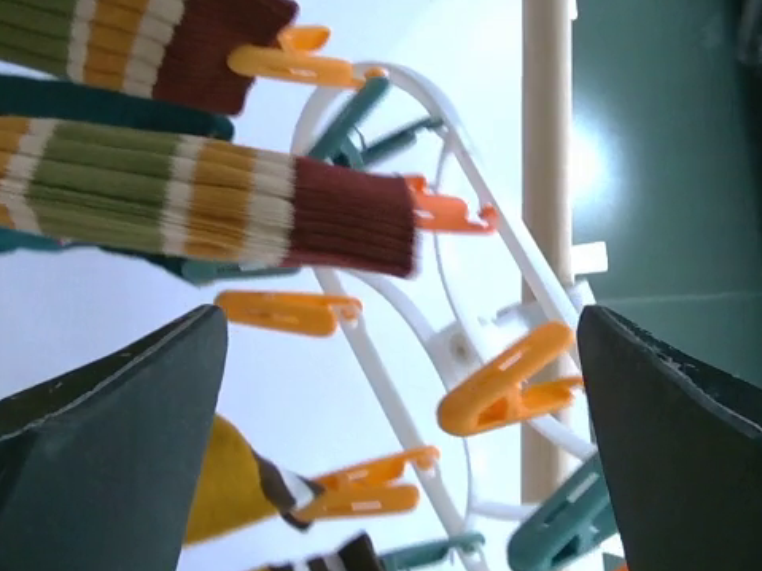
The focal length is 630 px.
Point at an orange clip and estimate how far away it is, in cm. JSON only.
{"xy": [361, 490], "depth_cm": 31.4}
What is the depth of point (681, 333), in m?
1.211
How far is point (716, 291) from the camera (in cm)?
132.3
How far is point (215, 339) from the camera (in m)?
0.139
